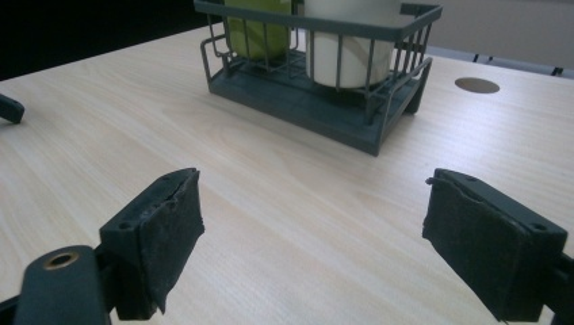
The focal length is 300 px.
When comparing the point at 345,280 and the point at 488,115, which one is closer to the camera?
the point at 345,280

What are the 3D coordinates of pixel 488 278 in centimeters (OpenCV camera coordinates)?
(5.1, 3.0, 7.5)

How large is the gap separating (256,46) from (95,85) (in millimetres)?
252

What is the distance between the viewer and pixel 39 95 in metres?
0.389

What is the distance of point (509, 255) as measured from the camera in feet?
0.223

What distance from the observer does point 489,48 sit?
4.497 feet

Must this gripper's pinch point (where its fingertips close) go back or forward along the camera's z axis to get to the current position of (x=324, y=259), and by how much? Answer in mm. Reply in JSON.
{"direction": "forward", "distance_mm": 66}

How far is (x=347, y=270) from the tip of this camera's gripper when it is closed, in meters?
0.087

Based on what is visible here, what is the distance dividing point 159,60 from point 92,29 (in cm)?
34.9

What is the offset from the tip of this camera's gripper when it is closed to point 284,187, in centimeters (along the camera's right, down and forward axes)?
(-1.0, 1.3, 11.8)

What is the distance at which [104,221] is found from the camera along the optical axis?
0.210m

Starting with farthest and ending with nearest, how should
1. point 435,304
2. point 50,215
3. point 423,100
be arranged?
point 423,100, point 50,215, point 435,304

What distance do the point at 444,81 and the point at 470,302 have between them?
30.3 centimetres

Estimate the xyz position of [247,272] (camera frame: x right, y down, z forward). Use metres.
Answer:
(-0.023, 0.065, 0.174)

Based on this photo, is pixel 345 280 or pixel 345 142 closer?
pixel 345 280

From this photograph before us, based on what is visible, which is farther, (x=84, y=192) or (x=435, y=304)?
(x=84, y=192)

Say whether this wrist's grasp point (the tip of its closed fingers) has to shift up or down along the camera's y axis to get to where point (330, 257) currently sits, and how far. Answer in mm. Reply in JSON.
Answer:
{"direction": "down", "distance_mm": 52}

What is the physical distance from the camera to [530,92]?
34.5 cm

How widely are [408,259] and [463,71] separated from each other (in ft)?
1.114

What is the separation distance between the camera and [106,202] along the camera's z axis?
0.739ft

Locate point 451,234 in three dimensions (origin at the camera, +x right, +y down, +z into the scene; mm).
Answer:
(50, 22, 88)

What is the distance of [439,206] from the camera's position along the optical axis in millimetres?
95

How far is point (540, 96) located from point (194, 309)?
0.416 metres

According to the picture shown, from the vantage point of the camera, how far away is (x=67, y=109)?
0.356 metres

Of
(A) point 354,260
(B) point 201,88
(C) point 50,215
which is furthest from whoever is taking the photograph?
(B) point 201,88

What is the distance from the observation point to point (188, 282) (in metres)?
0.170
